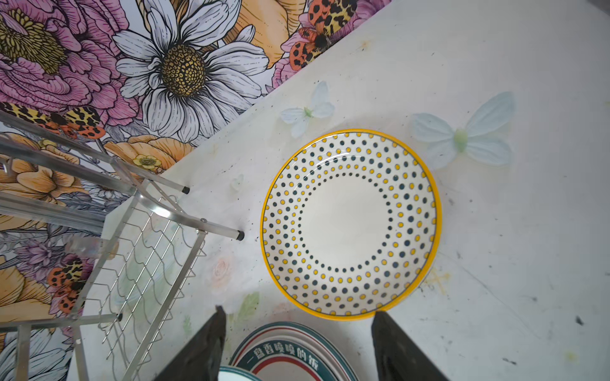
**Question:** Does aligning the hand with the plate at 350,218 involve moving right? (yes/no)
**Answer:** Yes.

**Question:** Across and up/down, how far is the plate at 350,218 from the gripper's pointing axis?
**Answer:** Right by 0.063 meters / down by 0.055 meters.

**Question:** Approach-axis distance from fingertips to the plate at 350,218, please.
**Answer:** ~0.172 meters.

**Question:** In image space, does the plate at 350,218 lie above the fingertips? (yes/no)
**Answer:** Yes.

